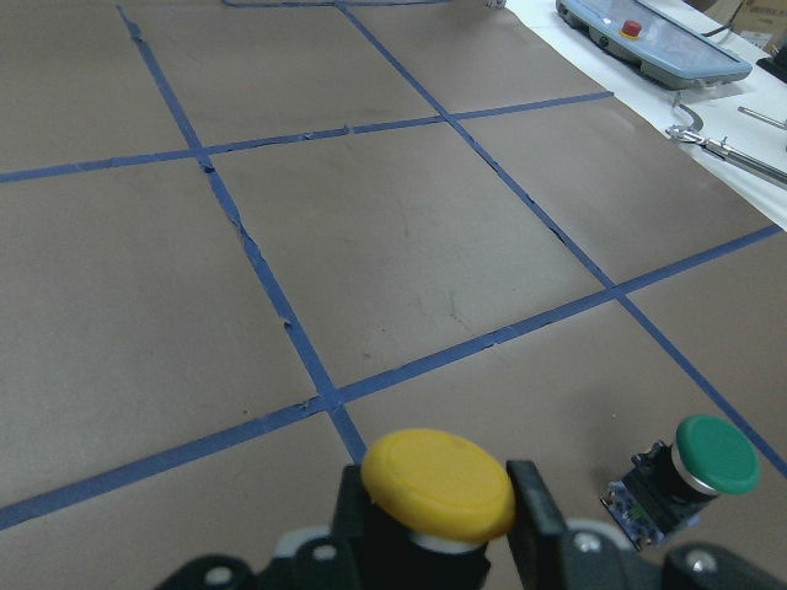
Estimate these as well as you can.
<question>Edge to edge, how wide is the button at pixel <435, 482>, in inches?</question>
<answer>Looks like 1.5 in.</answer>
<question>What's the camera depth reading for the button at pixel <435, 482>, in inches?</question>
<answer>About 5.4 in from the camera.</answer>
